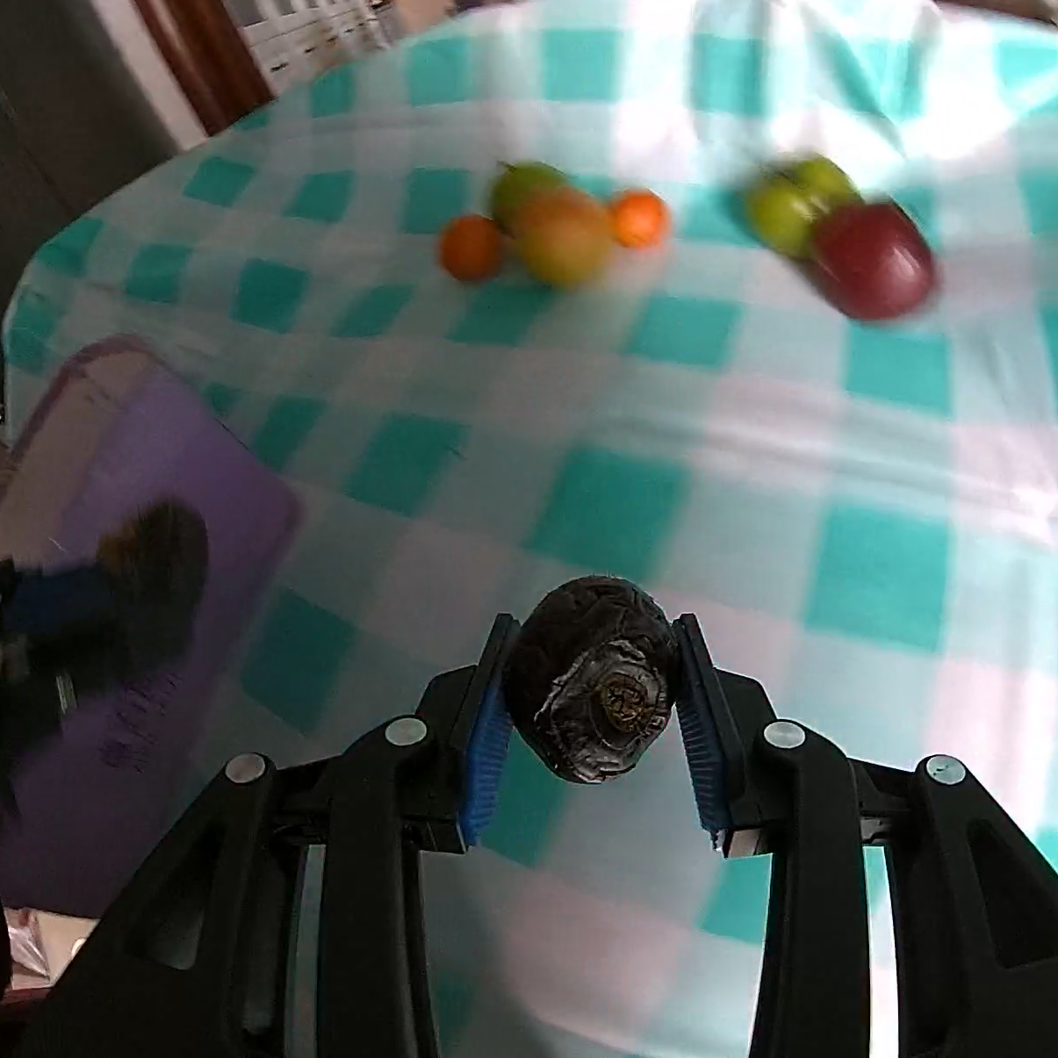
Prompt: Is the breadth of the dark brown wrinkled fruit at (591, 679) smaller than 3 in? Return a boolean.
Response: True

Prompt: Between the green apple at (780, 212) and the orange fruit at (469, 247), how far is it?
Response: ~7.4 in

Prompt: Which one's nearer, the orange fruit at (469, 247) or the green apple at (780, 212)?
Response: The green apple

